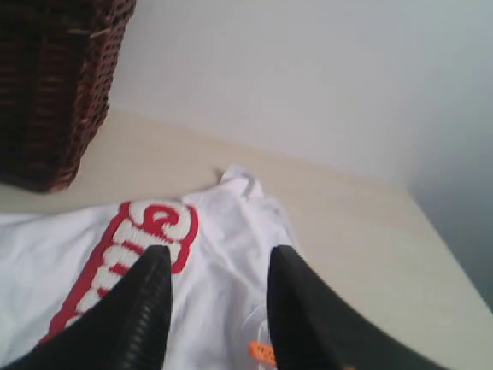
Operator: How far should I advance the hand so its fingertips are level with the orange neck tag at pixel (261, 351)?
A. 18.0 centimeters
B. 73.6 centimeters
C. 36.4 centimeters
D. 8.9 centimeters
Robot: A
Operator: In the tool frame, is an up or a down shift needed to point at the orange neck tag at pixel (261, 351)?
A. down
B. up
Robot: A
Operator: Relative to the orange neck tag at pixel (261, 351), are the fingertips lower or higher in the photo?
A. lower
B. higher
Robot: B
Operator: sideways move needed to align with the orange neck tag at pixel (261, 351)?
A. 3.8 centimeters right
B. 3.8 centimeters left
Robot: A
